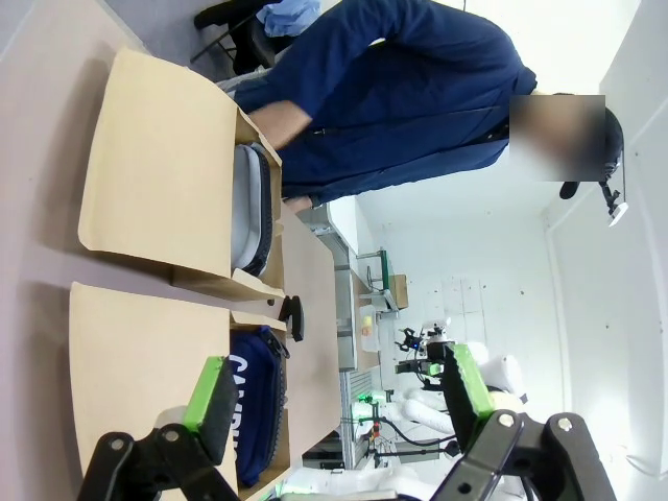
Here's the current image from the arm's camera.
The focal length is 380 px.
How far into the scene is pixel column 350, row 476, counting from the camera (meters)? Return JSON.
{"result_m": 0.958}
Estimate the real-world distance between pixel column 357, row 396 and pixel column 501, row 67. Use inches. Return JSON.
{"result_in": 78.1}
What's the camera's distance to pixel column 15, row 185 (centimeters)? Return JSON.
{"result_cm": 22.6}
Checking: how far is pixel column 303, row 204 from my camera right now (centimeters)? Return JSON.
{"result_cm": 95.7}
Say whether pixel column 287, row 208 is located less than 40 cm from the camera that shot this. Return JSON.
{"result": false}
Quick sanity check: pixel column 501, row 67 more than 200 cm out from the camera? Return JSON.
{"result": false}
